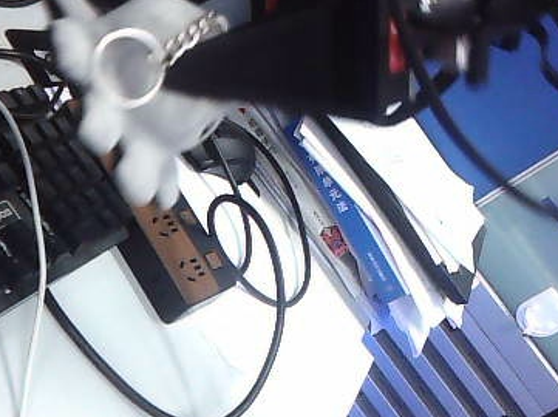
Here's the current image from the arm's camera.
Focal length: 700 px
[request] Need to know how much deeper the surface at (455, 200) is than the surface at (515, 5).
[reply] 594mm
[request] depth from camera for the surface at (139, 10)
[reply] 246mm
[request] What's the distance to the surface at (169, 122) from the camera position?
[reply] 249mm
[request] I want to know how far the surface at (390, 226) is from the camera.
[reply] 788mm
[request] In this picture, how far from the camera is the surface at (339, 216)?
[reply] 799mm
